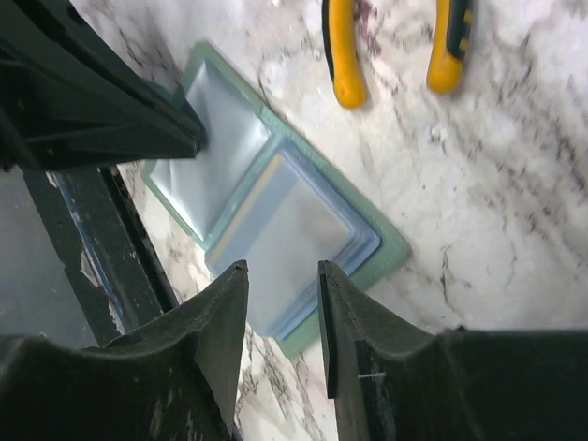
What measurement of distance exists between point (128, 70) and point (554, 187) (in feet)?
0.642

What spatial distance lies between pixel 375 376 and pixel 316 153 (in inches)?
5.67

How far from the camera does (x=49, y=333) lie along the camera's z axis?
42.9 centimetres

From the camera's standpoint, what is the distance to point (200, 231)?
24.1 centimetres

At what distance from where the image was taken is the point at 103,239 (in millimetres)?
315

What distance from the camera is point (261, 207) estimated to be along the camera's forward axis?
7.97 inches

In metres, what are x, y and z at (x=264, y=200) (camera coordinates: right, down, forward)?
(-0.016, -0.011, 0.200)

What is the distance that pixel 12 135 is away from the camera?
167mm

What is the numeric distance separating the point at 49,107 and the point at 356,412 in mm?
185

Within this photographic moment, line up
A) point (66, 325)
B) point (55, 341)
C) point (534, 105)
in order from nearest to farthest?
point (534, 105)
point (66, 325)
point (55, 341)

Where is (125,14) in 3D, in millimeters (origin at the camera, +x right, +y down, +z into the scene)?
(-108, -132, 234)

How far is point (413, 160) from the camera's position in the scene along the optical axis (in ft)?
0.515

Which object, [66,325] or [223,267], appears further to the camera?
[66,325]

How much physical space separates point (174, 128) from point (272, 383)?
16.9 centimetres

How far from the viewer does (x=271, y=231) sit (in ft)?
0.667

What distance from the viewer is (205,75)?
209 millimetres

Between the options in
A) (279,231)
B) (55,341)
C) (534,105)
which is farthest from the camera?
(55,341)

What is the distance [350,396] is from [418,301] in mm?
109

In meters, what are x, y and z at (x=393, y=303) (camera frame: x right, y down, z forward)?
(0.049, 0.041, 0.178)

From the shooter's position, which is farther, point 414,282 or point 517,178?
point 414,282

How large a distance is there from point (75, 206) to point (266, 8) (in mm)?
251

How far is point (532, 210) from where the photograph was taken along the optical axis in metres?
0.137

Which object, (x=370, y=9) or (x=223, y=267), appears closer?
(x=370, y=9)
